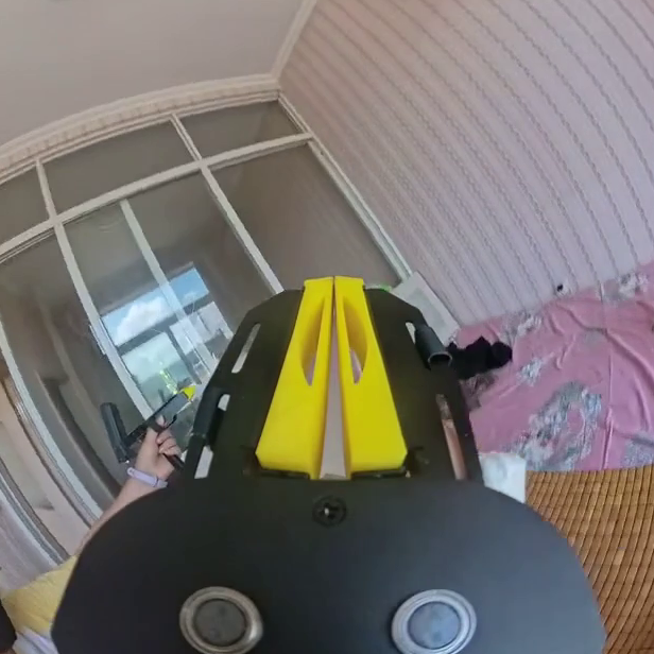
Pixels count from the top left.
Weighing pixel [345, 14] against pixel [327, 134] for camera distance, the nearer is pixel [345, 14].
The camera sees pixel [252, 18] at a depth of 1.18 m.
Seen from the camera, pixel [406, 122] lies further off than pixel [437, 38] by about 0.42 m.
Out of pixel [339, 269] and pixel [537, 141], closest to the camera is pixel [537, 141].
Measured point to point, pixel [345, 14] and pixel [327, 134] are 0.85 m apart.
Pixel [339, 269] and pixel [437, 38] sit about 1.52 m from each other.
